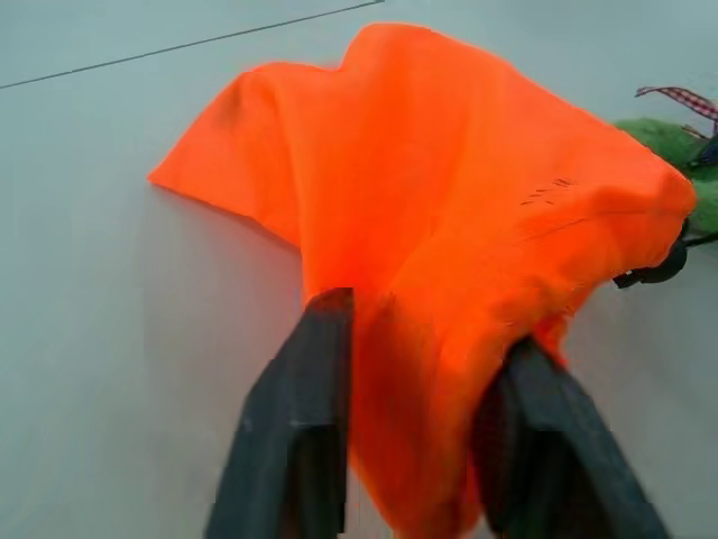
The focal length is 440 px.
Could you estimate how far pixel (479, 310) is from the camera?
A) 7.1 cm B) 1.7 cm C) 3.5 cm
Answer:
A)
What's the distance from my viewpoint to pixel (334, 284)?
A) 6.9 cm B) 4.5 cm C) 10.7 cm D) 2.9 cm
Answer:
C)
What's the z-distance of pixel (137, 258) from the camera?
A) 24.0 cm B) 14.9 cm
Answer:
B)
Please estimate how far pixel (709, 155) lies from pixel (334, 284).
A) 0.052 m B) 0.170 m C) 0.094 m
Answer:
B)
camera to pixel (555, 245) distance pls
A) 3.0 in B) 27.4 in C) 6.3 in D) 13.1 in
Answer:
A)
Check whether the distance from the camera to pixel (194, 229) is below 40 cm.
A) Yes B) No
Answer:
A)
